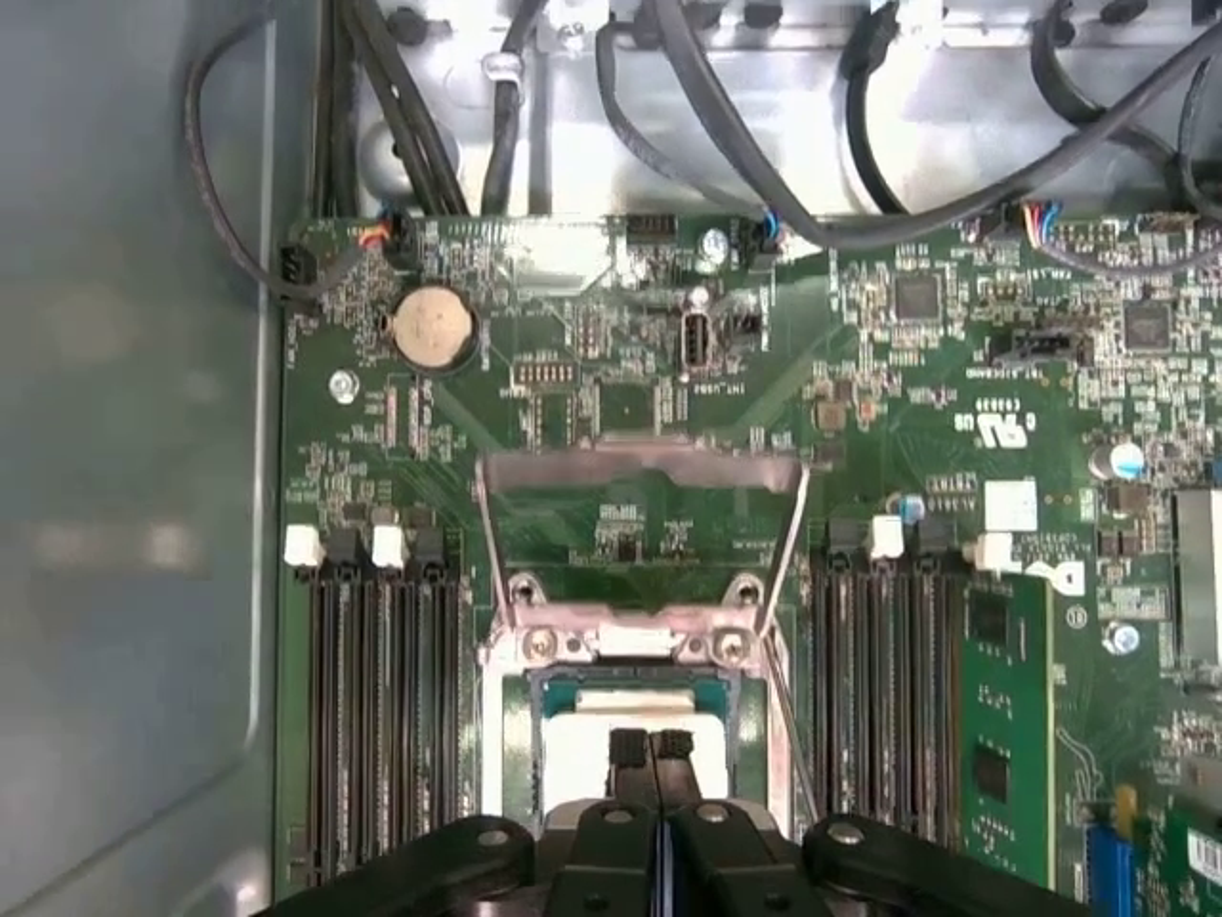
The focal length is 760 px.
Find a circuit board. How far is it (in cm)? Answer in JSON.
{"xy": [982, 421], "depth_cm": 19.1}
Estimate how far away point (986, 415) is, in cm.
19.1
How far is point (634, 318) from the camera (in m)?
0.19
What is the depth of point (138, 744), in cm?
14.1
